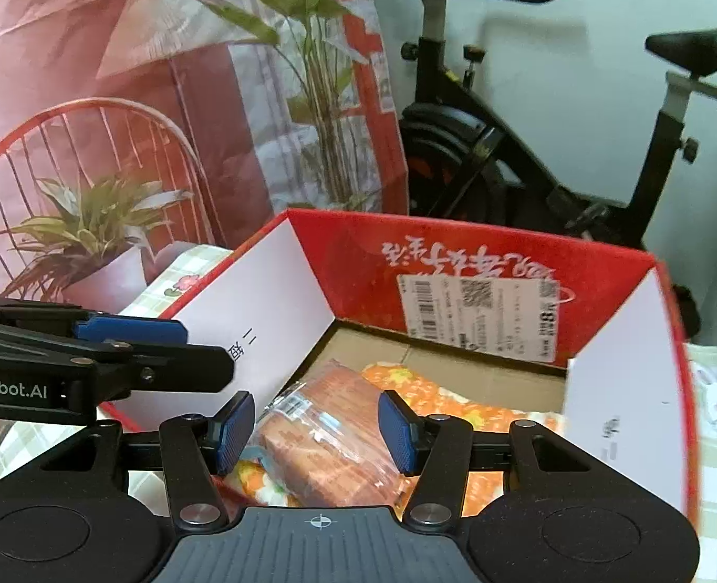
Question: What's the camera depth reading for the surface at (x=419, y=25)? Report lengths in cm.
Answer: 86.6 cm

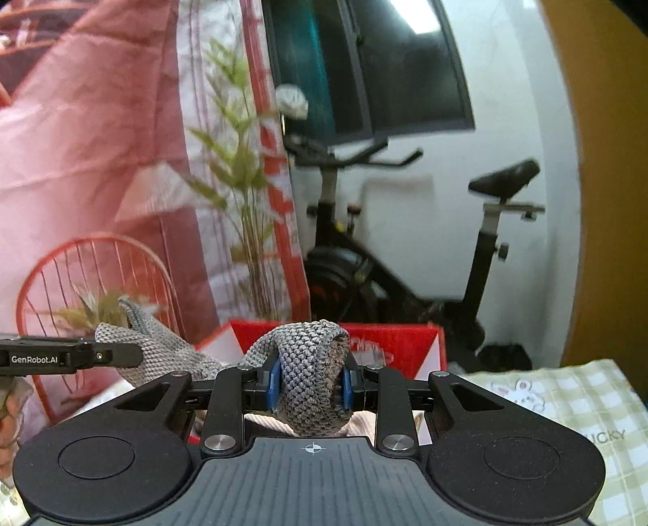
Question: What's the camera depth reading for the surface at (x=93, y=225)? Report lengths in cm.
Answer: 51.9 cm

